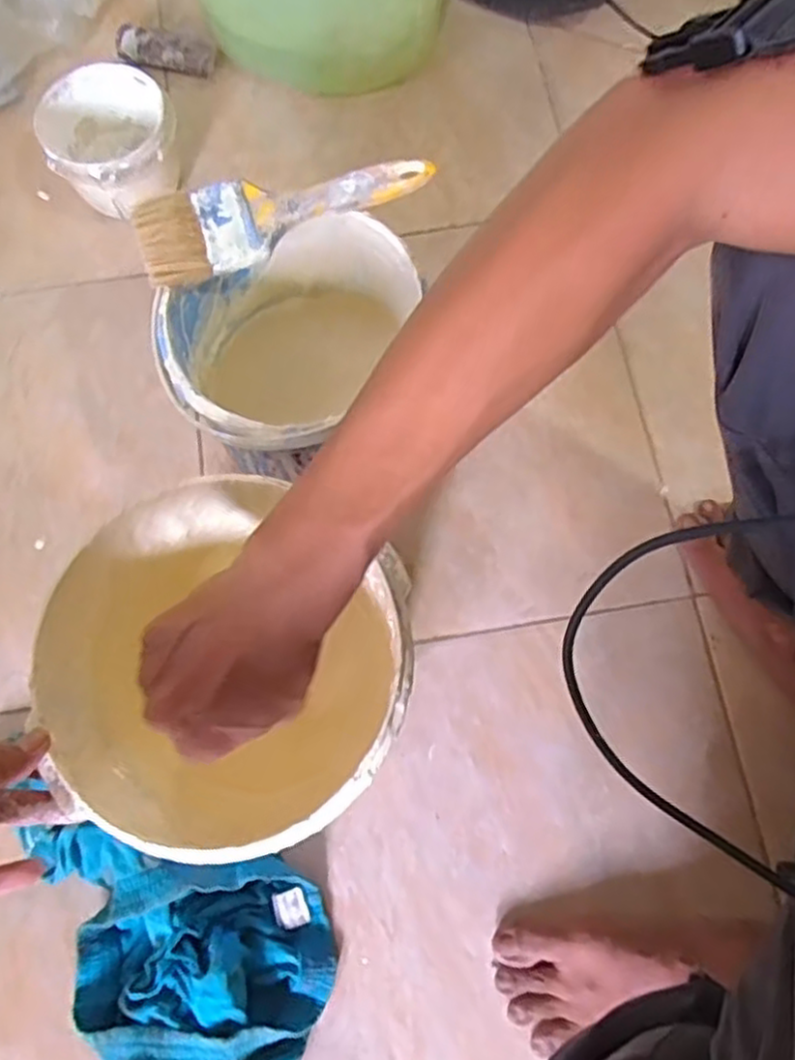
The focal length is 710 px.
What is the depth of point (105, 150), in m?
0.62
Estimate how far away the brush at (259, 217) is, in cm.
47.1
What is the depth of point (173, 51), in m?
0.72
